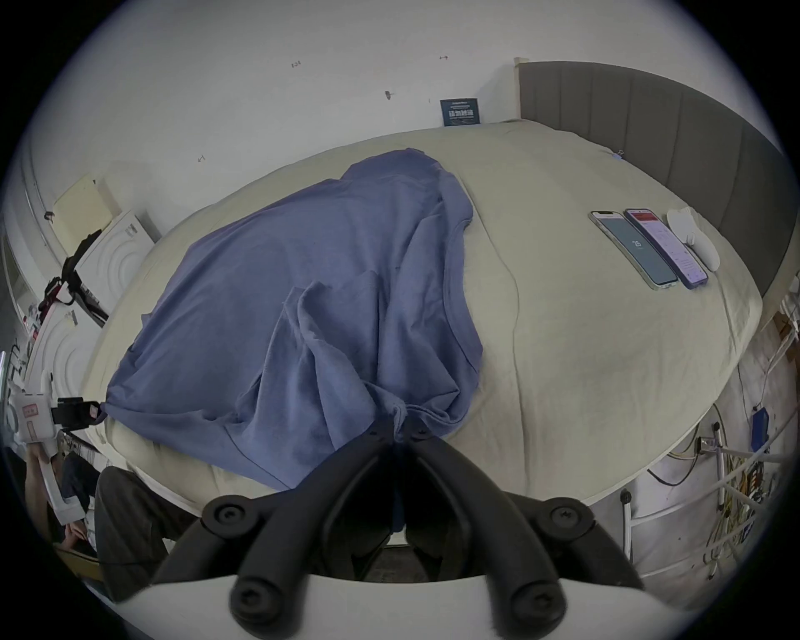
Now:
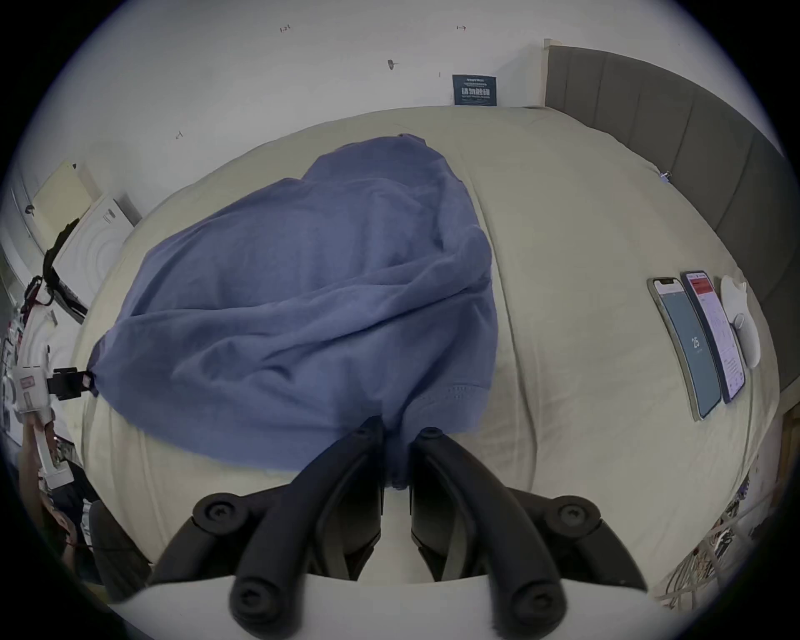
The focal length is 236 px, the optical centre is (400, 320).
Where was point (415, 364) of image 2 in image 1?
[436, 243]
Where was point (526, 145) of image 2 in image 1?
[499, 148]
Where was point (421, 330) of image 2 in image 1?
[437, 229]
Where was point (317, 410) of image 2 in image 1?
[378, 277]
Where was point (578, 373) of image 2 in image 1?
[536, 249]
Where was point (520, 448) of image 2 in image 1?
[507, 280]
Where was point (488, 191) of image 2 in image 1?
[470, 177]
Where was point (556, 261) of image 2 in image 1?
[516, 205]
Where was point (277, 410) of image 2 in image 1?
[350, 284]
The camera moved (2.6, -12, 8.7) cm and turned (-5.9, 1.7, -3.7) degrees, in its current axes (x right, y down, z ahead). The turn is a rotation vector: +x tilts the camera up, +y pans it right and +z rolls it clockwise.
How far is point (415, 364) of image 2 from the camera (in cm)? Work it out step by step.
Same point in image 1: (436, 243)
Lens distortion: small
With the camera's turn undone = (436, 243) rotated by (5.9, -1.7, 3.7) degrees = (436, 218)
Disparity in y = 218 - 364 = -146 px
Pixels from centre = 218 - 320 = -102 px
Depth = (focal length * move down - pixels from centre * move ahead) / disparity = (236 * (-12) - (-102) * 8.7) / (-146) = (-2832 - (-887.4)) / (-146) = -1944.6 / (-146) = 13.3 cm
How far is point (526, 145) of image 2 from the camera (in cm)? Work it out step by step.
Same point in image 1: (499, 148)
Lens distortion: too large to triangulate
Estimated depth ≈ 28.2 cm
